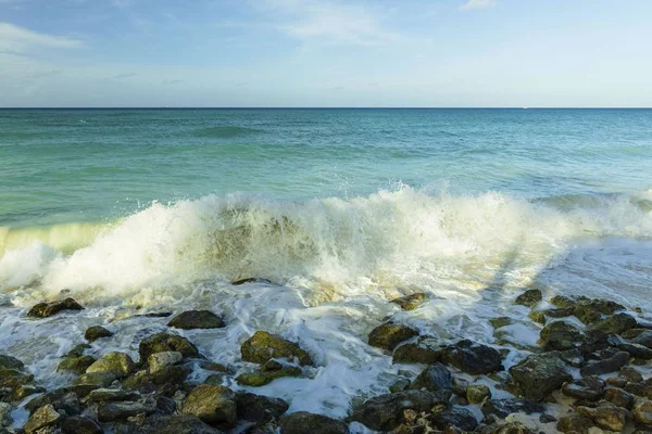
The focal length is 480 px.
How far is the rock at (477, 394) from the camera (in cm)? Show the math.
Edge pixels: (465, 394), (491, 394)
Physical size ≈ 25.5 cm
Size in the image = 491 - 465 = 26 px
Depth = focal length × physical size / size in the image = 480 × 25.5 / 26 = 470.8 cm
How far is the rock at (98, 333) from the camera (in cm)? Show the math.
Edge pixels: (85, 339), (112, 332)
Physical size ≈ 36.4 cm
Size in the image = √((112 - 85)² + (339 - 332)²) = 28 px
Depth = focal length × physical size / size in the image = 480 × 36.4 / 28 = 624.0 cm
